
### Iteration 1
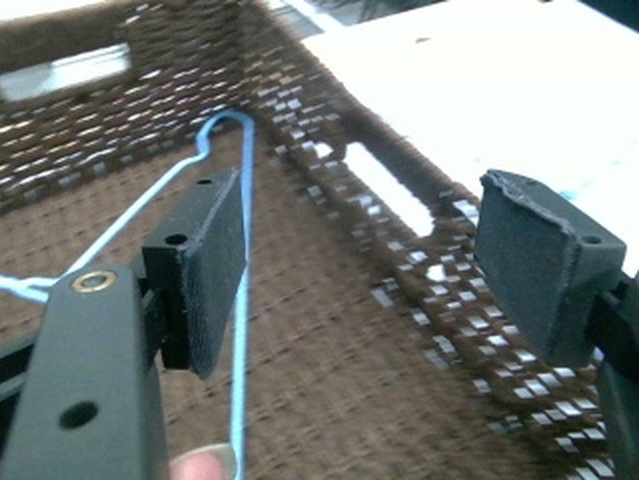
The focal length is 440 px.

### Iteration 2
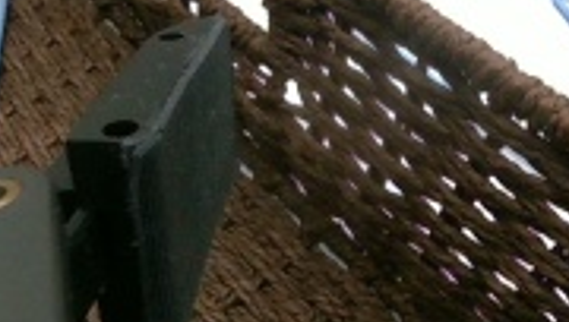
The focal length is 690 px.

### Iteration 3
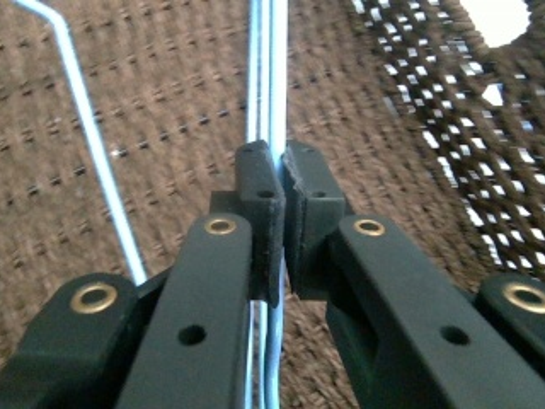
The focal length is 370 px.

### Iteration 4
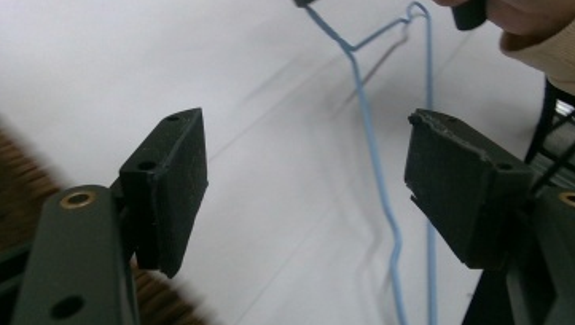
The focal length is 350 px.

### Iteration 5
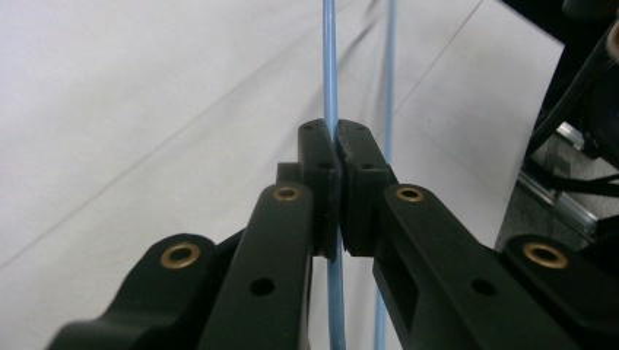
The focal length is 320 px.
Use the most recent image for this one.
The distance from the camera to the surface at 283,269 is 5.7 cm.

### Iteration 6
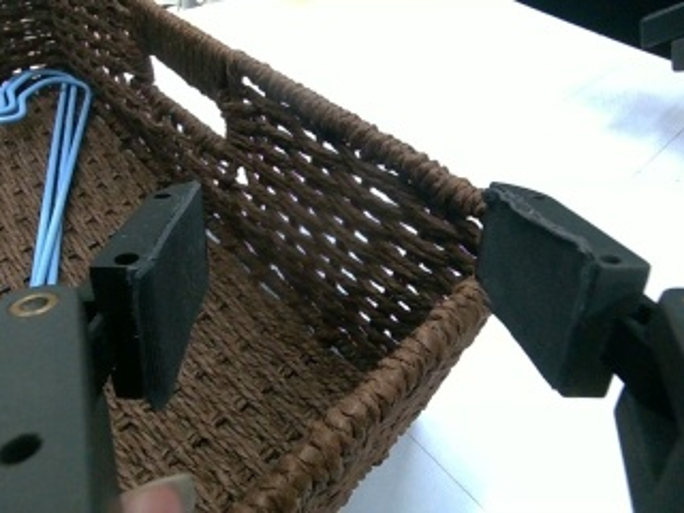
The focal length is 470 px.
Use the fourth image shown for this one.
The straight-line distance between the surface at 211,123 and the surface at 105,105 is 8.5 cm.
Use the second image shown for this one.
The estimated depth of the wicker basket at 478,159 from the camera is 16.7 cm.
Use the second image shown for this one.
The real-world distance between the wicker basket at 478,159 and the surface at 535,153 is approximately 1.9 cm.
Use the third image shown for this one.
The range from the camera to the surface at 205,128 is 20.0 cm.
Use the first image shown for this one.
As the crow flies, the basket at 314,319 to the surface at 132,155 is 20.5 cm.
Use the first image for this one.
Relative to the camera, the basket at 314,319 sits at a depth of 28.0 cm.
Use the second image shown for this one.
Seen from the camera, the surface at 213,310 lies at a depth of 23.7 cm.
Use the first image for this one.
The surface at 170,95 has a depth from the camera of 34.7 cm.
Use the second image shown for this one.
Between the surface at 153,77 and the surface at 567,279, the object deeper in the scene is the surface at 567,279.
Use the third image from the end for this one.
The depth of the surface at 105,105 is 27.5 cm.
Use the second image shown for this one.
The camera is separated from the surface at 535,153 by 15.0 cm.
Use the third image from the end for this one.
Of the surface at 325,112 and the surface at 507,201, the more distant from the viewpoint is the surface at 325,112.
